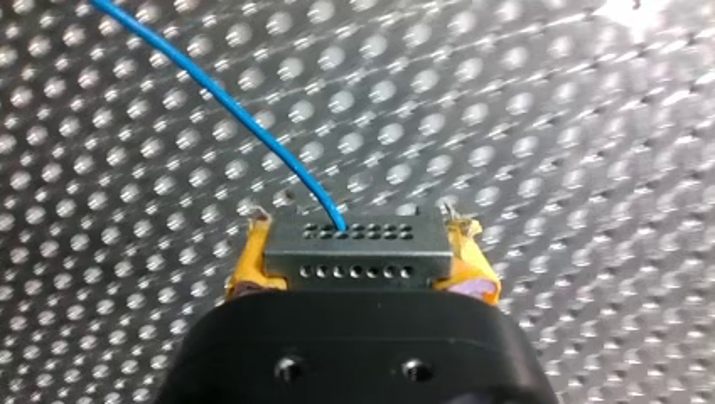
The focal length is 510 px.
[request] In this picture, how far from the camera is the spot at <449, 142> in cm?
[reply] 24.3 cm.
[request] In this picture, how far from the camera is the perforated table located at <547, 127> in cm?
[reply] 23.4 cm.
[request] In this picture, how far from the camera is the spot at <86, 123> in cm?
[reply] 26.0 cm.
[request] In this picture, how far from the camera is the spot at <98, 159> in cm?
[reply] 26.5 cm.
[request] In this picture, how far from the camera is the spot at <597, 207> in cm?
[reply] 24.3 cm.
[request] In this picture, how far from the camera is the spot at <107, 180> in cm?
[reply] 27.0 cm.
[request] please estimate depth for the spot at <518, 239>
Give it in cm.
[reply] Close to 25.1 cm.
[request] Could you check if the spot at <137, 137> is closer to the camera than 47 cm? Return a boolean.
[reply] true
